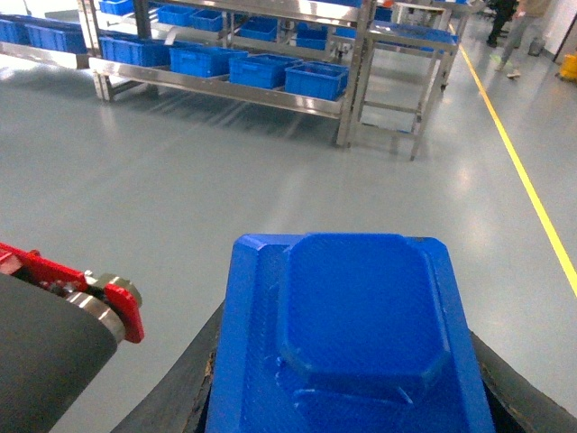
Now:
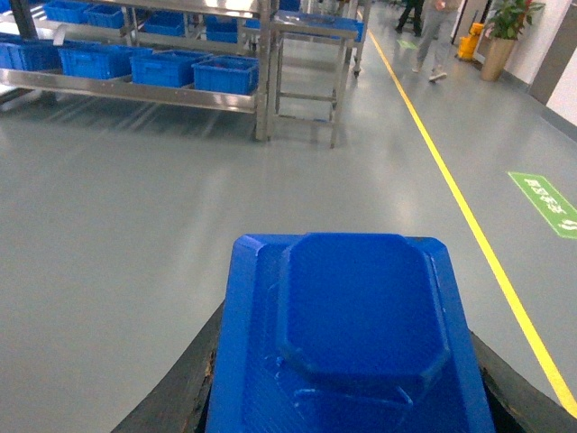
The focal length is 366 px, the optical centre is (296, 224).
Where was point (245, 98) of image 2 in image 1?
[331, 104]
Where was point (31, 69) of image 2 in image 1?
[144, 65]
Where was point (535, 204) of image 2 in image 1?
out of view
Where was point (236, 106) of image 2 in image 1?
[322, 111]
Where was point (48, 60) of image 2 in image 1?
[159, 58]
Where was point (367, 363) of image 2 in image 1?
on the gripper
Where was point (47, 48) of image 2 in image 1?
[160, 47]
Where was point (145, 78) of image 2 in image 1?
[241, 78]
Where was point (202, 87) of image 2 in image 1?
[292, 91]
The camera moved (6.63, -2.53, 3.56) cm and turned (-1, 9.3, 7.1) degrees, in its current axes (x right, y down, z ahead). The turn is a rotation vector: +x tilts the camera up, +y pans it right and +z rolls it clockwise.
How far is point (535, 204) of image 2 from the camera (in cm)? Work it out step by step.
Match in image 1: out of view, so can't triangulate
Depth ~ 224.9 cm
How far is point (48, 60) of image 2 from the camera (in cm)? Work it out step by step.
Match in image 1: (159, 58)
Lens distortion: small
With the camera's turn undone = (159, 58) rotated by (1, -9.3, -7.1) degrees = (62, 60)
Parallax in x = 62 - 48 = 14 px
Pixels from centre = 62 - 296 = -234 px
Depth = (focal length * move right - pixels from centre * move ahead) / parallax = (366 * 6.63 - (-234) * 3.56) / 14 = (2426.58 - (-833.04)) / 14 = 3259.62 / 14 = 232.8 cm
